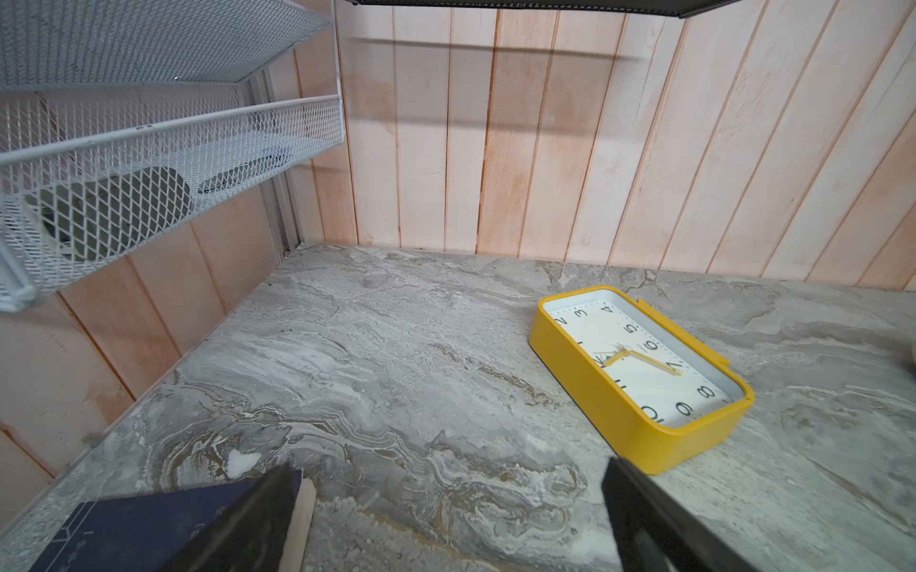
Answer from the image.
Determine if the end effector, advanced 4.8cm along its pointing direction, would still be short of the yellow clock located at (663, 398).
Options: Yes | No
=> Yes
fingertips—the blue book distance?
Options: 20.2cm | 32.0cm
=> 20.2cm
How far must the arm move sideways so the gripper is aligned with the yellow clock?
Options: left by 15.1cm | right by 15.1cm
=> right by 15.1cm
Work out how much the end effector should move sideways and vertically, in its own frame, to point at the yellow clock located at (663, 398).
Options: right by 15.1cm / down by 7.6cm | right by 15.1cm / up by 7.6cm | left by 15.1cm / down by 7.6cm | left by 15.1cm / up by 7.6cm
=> right by 15.1cm / down by 7.6cm
